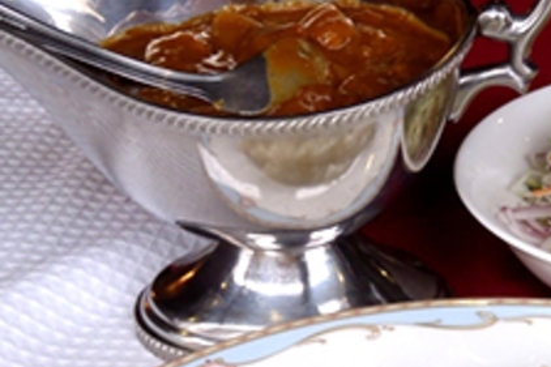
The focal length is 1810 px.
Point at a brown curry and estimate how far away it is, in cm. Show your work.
Location: (293, 50)
Endpoints: (107, 47), (452, 45)
Size in pixels = √((452 − 107)² + (47 − 45)²) = 345 px
Real size ≈ 11.1 cm
Depth = focal length × real size / size in pixels = 1810 × 11.1 / 345 = 58.2 cm
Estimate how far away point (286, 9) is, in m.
0.61
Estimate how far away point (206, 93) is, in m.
0.56
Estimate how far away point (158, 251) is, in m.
0.62
